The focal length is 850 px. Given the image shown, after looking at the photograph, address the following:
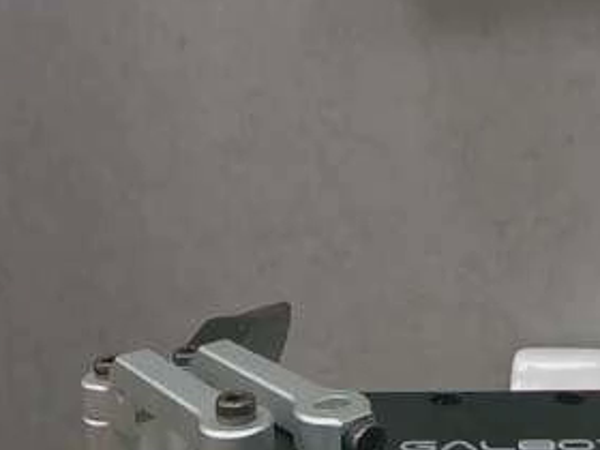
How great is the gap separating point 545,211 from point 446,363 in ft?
0.48

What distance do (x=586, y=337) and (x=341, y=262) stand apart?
0.637ft

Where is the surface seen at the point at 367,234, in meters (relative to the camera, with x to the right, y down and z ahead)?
(0.053, 0.007, 0.649)

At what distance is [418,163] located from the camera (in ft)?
2.02

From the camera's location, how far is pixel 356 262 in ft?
2.17

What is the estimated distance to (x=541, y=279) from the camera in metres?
0.60

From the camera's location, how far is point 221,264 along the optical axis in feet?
2.33

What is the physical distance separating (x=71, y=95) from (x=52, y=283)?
6.80 inches

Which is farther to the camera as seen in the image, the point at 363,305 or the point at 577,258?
the point at 363,305

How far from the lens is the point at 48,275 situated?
78.8cm

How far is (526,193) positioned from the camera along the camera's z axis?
0.59 meters

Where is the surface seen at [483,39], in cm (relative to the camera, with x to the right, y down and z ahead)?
(12.8, -13.0, 56.8)

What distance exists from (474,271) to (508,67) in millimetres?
155

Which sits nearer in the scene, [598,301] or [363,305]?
[598,301]

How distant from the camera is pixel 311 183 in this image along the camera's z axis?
0.66 metres

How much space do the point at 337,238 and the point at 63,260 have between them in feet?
0.85

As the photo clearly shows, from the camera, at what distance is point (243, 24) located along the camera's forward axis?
0.64 meters

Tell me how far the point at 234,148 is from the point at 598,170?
28.3cm

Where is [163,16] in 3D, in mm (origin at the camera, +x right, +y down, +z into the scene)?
(-105, -165, 669)

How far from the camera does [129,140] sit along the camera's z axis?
0.71m

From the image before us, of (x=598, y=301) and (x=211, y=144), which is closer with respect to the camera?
(x=598, y=301)
